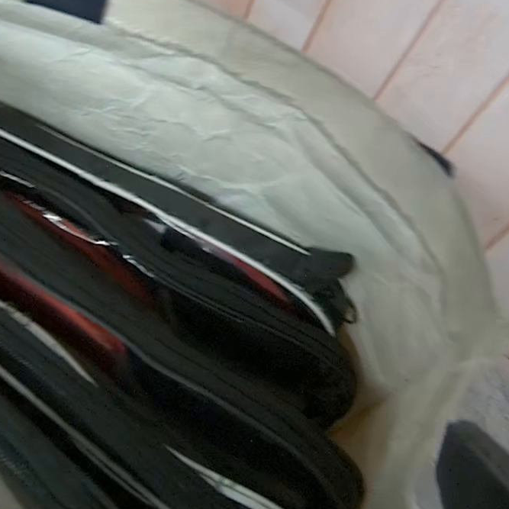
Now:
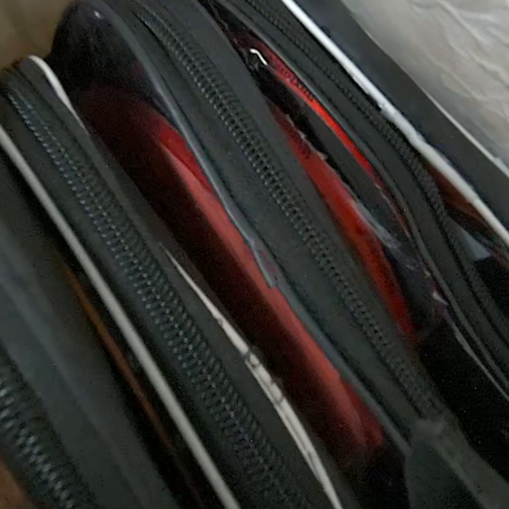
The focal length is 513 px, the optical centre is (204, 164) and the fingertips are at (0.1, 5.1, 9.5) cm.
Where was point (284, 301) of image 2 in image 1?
[47, 293]
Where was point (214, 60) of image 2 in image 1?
out of view
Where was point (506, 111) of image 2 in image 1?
[152, 148]
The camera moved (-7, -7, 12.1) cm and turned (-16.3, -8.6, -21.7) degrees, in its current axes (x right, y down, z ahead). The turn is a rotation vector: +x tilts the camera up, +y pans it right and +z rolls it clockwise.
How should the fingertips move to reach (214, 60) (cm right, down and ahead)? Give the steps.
In image 1: out of view, so can't triangulate
Depth by eye ≈ 12.8 cm
Right of the camera ≈ 0.2 cm
Down from the camera ≈ -2.4 cm
From the fingertips = (right, down, depth) - fingertips = (0.2, -2.4, 12.8) - (0.1, 5.1, 9.5) = (0.1, -7.5, 3.3) cm
Between the fingers? no
